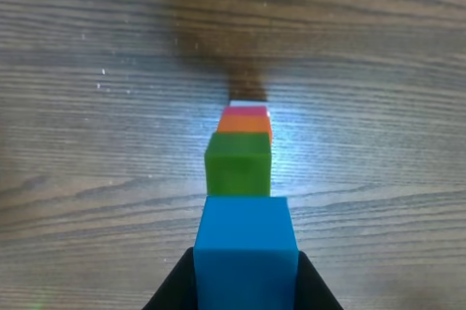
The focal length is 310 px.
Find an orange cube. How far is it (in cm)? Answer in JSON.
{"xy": [236, 123], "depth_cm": 15.1}
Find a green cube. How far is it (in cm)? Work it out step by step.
Position in the image: (238, 151)
Opposite edges: (205, 164), (270, 164)
Apparent span = 270 - 205 = 65 px
Physical span ≈ 2.4 cm
Depth = focal length × physical span / apparent span = 310 × 2.4 / 65 = 11.4 cm
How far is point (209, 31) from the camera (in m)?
0.192
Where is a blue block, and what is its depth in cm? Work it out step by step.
Position in the image: (247, 247)
Opposite edges: (194, 258), (297, 258)
Apparent span = 297 - 194 = 103 px
Physical span ≈ 2.7 cm
Depth = focal length × physical span / apparent span = 310 × 2.7 / 103 = 8.1 cm
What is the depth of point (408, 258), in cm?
26.4
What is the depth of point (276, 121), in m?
0.216
